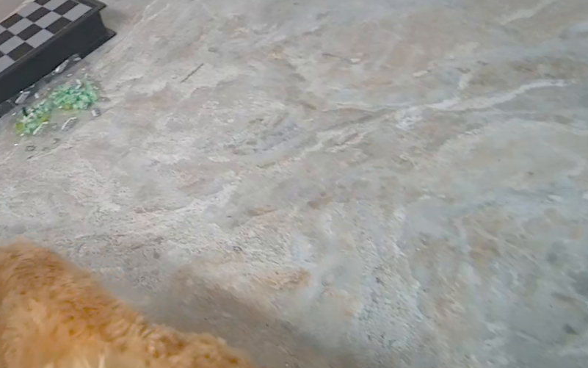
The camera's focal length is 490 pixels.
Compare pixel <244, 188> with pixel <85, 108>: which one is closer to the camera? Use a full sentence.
Comparing pixel <244, 188> with pixel <85, 108>, the nearer to the camera is pixel <244, 188>.
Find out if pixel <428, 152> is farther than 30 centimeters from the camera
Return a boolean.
True
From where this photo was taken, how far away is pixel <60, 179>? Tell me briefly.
In camera coordinates, pixel <60, 179> has a depth of 41.0 centimeters.
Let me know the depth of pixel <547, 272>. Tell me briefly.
In camera coordinates, pixel <547, 272> has a depth of 33.7 centimeters.
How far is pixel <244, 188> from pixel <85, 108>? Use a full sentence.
Measured in 3D, the distance from pixel <244, 188> to pixel <85, 108> is 20.4 centimeters.
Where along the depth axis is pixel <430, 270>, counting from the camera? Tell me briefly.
Pixel <430, 270> appears at a camera distance of 33.9 centimeters.
